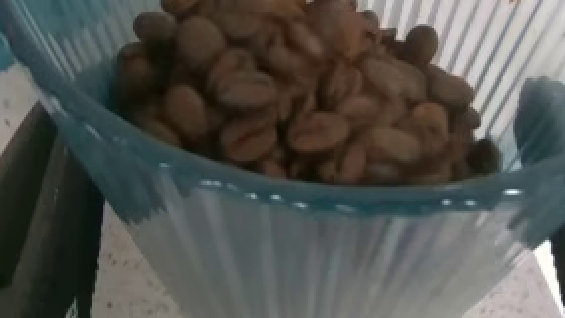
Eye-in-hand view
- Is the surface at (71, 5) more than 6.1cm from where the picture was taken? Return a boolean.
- True
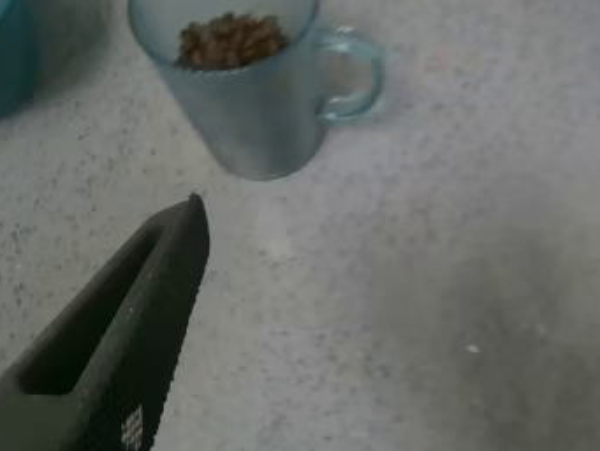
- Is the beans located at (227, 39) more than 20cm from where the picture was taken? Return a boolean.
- True
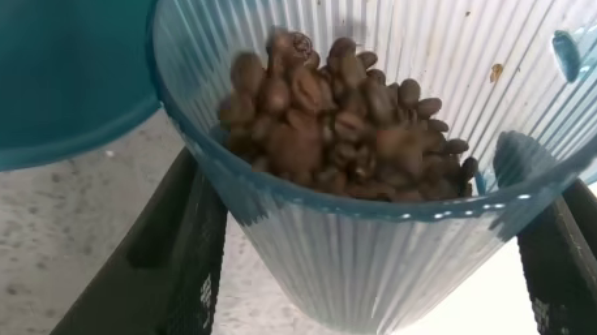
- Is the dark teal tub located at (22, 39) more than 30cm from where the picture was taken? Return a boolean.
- False
